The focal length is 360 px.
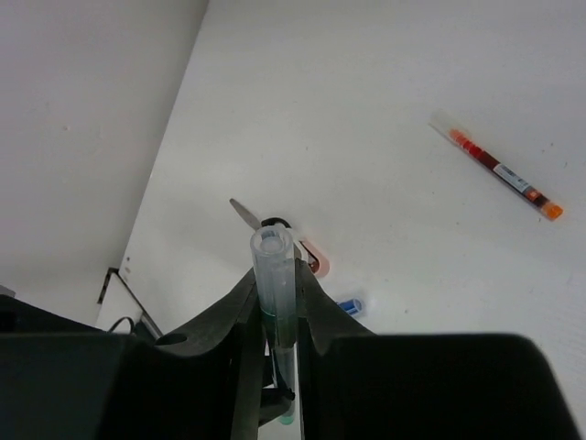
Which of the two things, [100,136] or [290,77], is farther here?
[100,136]

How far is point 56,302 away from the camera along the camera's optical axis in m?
0.779

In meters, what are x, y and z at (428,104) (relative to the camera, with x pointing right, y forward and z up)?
(0.129, 0.349, 0.114)

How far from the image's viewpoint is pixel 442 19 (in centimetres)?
35.5

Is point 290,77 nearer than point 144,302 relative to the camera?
Yes

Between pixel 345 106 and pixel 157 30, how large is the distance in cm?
54.3

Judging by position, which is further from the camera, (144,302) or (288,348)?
(144,302)

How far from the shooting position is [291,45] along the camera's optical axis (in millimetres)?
521

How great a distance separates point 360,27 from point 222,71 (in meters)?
0.304

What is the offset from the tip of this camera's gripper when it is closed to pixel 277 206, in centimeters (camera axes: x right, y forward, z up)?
(-1.7, 32.5, 4.0)

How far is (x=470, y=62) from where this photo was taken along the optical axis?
0.327m

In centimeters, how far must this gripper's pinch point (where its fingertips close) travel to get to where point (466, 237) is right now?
21.2

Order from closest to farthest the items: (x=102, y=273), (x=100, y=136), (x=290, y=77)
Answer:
(x=290, y=77)
(x=100, y=136)
(x=102, y=273)

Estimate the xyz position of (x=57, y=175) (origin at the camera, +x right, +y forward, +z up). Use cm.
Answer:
(-47.2, 71.2, 9.4)

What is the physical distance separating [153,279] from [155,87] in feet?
1.346

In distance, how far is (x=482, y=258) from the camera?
288 millimetres

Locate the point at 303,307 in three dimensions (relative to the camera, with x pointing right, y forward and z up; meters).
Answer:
(0.002, 0.094, -0.022)

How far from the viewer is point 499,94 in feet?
0.995

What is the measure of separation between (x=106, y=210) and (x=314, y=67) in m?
0.567

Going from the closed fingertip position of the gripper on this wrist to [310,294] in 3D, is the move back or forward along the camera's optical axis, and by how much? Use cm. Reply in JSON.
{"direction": "back", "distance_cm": 4.6}

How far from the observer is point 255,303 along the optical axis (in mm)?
99

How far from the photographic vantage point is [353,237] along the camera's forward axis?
38.1 cm

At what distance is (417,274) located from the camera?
324mm

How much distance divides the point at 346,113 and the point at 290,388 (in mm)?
342

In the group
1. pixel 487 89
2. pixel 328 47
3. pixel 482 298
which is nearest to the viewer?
pixel 482 298

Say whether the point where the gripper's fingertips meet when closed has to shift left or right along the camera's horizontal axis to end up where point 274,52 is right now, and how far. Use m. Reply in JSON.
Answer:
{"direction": "left", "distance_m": 0.026}

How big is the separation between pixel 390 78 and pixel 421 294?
0.750 feet
